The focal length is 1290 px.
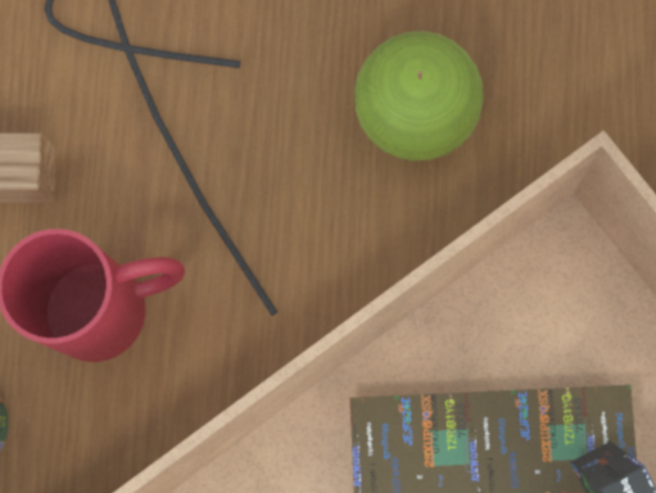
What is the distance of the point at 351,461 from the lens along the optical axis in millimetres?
822

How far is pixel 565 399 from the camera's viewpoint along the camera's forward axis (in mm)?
802

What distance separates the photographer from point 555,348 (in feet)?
2.721

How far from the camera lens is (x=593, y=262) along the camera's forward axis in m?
0.839

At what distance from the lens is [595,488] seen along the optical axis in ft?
2.369

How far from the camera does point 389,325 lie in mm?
817

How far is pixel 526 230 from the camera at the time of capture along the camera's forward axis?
33.27 inches

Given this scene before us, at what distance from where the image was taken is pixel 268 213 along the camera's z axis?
85.9 centimetres

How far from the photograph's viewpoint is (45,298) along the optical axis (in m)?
0.842
